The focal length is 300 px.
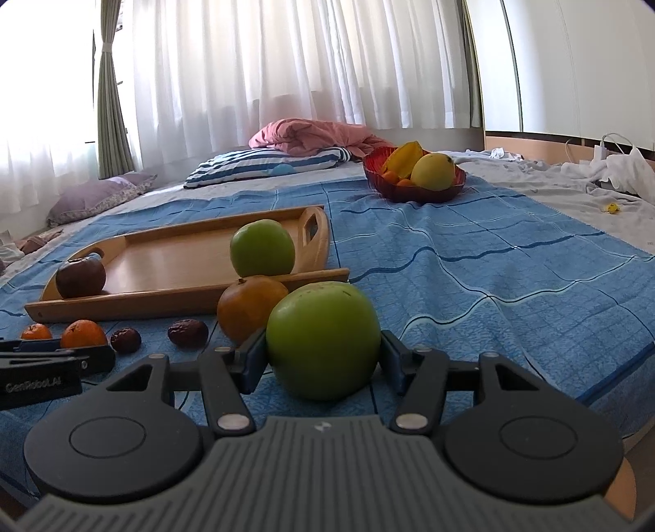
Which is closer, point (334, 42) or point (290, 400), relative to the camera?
point (290, 400)

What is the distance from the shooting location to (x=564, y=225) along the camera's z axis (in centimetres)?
33.4

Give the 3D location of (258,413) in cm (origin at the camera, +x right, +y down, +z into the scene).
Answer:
(-3.2, 7.6, 13.7)

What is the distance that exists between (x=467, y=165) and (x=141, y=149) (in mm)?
1801

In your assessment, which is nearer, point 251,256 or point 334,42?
point 251,256

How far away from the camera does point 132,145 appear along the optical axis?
1.547 metres

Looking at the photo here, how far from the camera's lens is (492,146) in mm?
1448

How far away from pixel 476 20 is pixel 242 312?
195.1 centimetres

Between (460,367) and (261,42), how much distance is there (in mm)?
1897

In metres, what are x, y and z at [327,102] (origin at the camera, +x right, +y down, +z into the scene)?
(0.019, -0.927, 1.622)

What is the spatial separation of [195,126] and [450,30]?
172.5 cm

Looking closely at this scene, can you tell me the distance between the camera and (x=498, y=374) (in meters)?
0.077

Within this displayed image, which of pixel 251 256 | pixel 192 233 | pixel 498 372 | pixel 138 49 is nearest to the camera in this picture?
pixel 498 372

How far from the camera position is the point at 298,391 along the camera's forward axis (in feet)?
0.394

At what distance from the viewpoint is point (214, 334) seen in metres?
0.215

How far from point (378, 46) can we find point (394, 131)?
0.556m

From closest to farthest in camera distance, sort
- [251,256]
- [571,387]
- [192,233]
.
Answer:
[571,387] < [251,256] < [192,233]

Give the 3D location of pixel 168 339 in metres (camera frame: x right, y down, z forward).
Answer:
(-0.118, 0.060, 0.206)

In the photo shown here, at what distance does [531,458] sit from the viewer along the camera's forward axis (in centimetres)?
3.8

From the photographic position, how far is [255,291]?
0.189 m

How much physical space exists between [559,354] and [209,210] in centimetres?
63.6

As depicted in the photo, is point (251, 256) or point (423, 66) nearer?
point (251, 256)

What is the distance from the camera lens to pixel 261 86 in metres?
1.530
